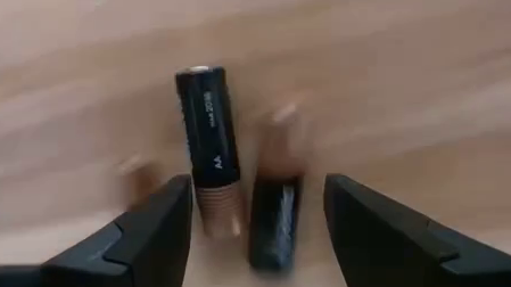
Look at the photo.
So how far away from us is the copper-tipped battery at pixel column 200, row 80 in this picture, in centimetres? 10.3
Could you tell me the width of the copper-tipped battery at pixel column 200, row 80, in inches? 0.5
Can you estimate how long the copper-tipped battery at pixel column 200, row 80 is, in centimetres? 5.3
